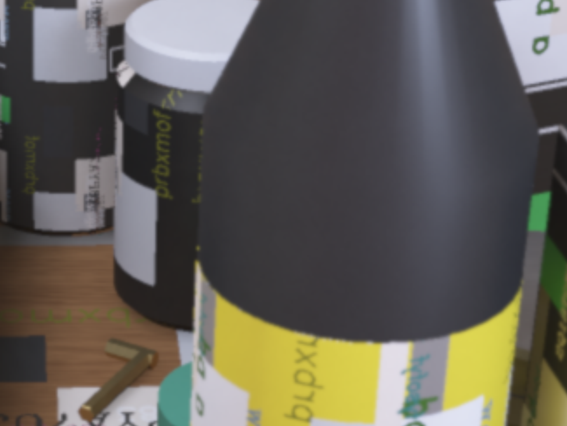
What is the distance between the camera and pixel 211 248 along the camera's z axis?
1.546 feet

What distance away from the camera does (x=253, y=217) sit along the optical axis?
45.4 cm

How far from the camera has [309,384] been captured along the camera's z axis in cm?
46.4

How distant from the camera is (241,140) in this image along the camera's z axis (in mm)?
453

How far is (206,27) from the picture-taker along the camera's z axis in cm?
72.3

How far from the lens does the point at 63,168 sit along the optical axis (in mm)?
793

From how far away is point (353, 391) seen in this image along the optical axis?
46.3 cm
